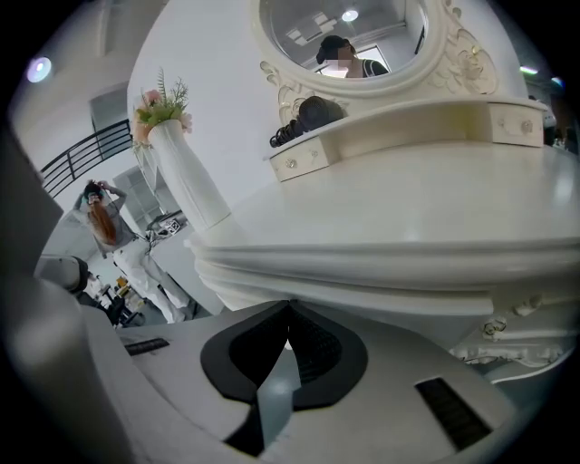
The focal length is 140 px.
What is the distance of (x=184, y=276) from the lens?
2.704ft

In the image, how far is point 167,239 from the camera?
751 millimetres

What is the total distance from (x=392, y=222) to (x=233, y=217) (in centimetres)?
22.8

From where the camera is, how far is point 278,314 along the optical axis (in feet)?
0.289

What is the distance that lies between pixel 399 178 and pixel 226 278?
21.6 centimetres

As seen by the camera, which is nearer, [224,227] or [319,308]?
[319,308]

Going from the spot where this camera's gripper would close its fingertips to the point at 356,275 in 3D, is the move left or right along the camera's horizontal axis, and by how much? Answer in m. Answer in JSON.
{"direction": "right", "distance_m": 0.038}

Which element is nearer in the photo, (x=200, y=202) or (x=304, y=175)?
(x=200, y=202)

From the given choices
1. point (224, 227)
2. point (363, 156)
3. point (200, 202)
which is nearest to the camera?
point (224, 227)

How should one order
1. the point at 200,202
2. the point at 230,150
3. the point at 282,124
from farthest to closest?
the point at 230,150 → the point at 282,124 → the point at 200,202

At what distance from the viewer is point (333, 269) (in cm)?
6.5

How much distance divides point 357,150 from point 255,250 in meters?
0.389

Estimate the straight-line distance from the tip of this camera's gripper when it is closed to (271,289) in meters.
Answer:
0.014

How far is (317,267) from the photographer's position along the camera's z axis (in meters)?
0.071

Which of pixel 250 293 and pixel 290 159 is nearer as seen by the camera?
pixel 250 293

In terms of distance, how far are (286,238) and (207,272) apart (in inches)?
5.84

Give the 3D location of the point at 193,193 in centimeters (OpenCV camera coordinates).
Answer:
(-18.0, -7.1, 22.0)

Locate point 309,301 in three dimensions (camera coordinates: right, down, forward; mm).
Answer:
(15, 55, 101)

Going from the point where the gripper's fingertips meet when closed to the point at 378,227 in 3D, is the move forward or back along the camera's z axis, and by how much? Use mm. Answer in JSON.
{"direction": "back", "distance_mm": 47}

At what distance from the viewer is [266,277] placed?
0.119 metres

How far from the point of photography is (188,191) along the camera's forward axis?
21.6 centimetres

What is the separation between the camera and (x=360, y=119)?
211mm

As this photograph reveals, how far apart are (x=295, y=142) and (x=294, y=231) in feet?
0.959

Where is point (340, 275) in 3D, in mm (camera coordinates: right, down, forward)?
(25, 23, 65)

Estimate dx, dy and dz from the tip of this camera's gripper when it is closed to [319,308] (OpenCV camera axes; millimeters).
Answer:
(29, 6, -11)

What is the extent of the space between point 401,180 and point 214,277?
0.782ft

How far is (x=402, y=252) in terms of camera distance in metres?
0.045
